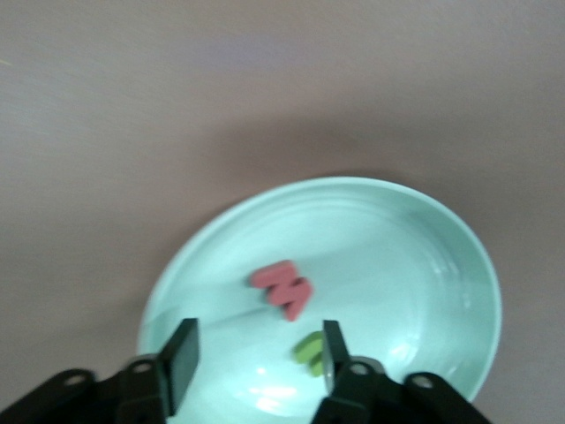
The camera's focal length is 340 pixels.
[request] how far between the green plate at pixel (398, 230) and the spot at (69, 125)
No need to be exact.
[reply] Approximately 18 cm.
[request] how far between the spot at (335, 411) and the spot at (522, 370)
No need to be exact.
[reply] Approximately 22 cm.
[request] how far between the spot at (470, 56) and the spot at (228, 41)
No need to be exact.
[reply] Approximately 12 cm.
